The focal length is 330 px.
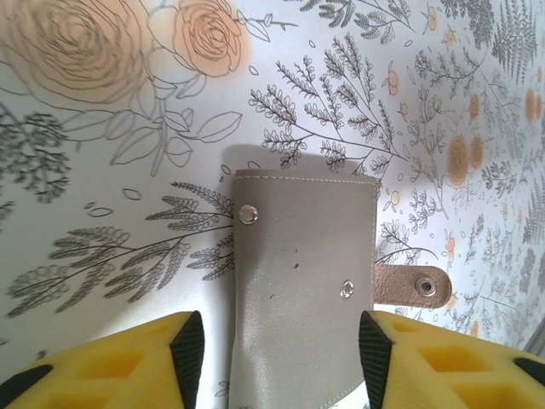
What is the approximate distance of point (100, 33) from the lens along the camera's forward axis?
0.093m

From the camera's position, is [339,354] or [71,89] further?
[339,354]

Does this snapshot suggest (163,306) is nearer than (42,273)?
No

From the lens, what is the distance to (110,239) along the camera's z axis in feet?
0.321

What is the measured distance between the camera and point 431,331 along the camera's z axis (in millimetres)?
75

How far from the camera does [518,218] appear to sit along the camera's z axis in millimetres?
378

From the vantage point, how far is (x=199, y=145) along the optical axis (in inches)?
4.53

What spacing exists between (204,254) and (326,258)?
0.165 ft

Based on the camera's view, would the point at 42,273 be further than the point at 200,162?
No

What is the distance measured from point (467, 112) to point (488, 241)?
13.0cm

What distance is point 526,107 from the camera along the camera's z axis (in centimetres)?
37.8

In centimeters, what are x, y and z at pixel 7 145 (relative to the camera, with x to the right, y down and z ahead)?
(-6.6, -1.5, 8.1)

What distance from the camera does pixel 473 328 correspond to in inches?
11.82

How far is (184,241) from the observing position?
0.372ft

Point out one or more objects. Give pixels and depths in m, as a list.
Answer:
- card holder (302, 273): 0.129 m

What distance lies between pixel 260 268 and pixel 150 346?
0.052 m

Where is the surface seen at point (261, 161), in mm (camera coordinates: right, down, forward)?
(-6, -17, 133)

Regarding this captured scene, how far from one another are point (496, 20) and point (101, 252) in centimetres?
37.1
